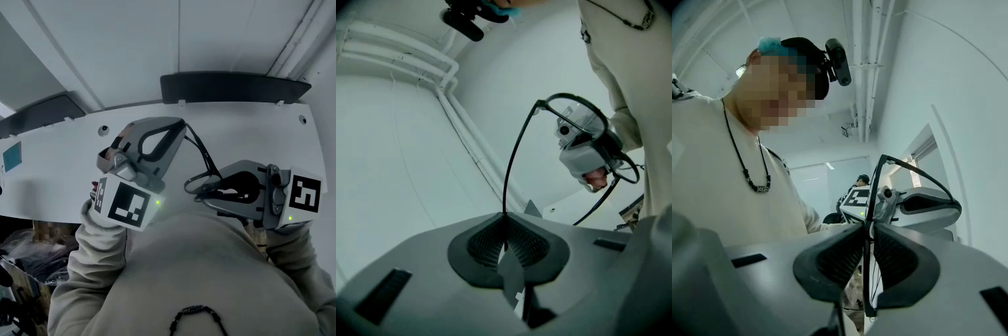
Comparing the spot at [901, 206] with the spot at [941, 180], the object at greater depth is the spot at [941, 180].
The distance separating the spot at [901, 119] and the spot at [941, 180] is roughly 0.866 metres.
The distance from the camera to the spot at [819, 138] comes out to 3.272 metres.
The spot at [924, 152] appears at a camera distance of 1.062 metres.
With the spot at [901, 119] set to zero depth, the spot at [833, 106] sits at 1.495 metres.
The z-distance from the camera to the spot at [912, 111] is 0.884 metres.
